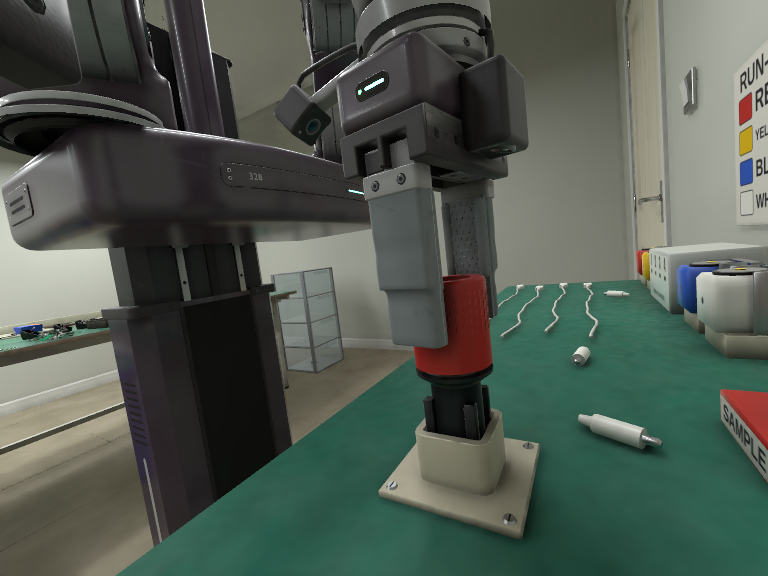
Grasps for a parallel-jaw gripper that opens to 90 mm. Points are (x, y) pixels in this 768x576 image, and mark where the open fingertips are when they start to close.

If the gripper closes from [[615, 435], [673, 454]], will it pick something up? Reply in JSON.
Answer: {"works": false, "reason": "finger_hits_object"}

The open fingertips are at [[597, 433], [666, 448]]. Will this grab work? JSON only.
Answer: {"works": false, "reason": "finger_hits_object"}

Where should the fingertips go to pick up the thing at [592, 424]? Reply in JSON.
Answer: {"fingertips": [[588, 452], [615, 416]]}

